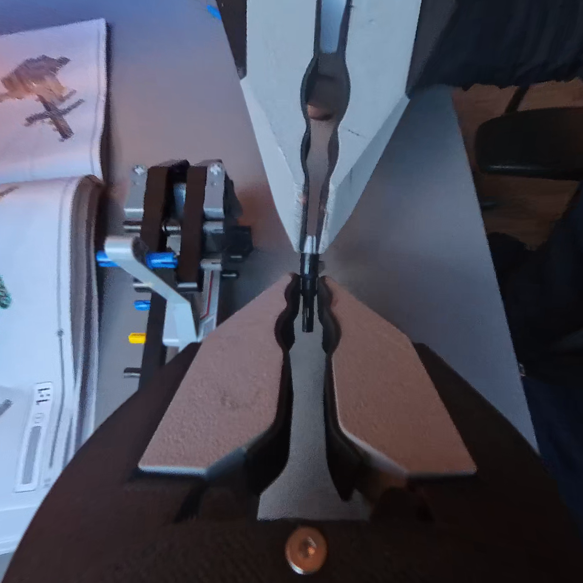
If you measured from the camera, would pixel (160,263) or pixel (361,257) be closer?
pixel (160,263)
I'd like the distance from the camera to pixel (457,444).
about 6.5 cm
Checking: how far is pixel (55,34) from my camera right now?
about 31.8 cm
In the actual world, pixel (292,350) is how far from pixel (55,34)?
about 34.9 cm
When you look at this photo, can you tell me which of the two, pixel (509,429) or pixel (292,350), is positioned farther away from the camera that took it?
pixel (292,350)
